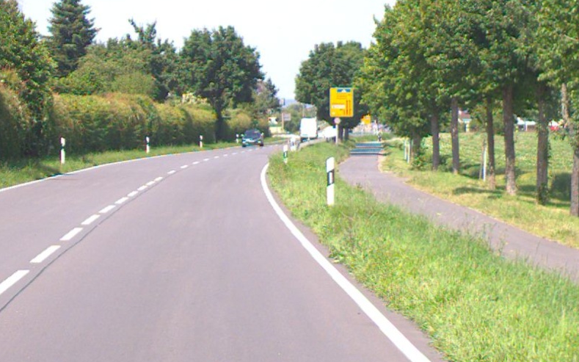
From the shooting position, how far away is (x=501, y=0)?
249ft

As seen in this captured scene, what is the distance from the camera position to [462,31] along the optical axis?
248 feet

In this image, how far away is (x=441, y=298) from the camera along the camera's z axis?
20.8 metres

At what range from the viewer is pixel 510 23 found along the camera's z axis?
2973 inches

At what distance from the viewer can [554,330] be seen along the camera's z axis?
16.5 meters

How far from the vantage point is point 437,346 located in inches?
694

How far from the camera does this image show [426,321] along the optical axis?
64.4 ft

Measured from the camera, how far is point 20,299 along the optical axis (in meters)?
22.0

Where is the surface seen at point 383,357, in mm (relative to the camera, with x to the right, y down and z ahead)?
(627, 1172, 16887)

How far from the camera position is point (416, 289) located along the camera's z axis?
22.3 meters
